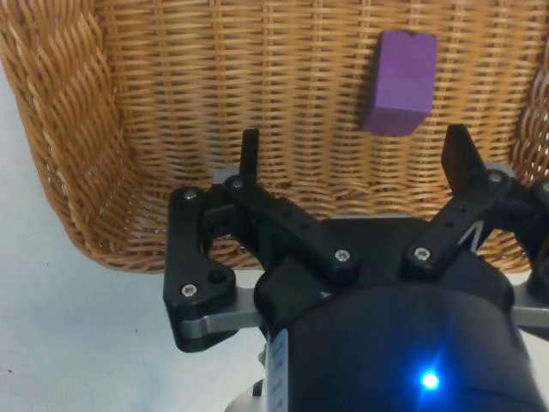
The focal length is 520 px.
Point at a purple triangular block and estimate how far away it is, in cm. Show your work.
Position in the image: (401, 81)
Edges: (393, 135), (414, 33)
Apparent size = √((414 - 393)² + (135 - 33)²) = 104 px
True size ≈ 6.0 cm
Distance = focal length × true size / apparent size = 520 × 6.0 / 104 = 30.0 cm
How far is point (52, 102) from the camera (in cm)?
25.4
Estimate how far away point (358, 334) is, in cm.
11.1
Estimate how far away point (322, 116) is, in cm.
31.3
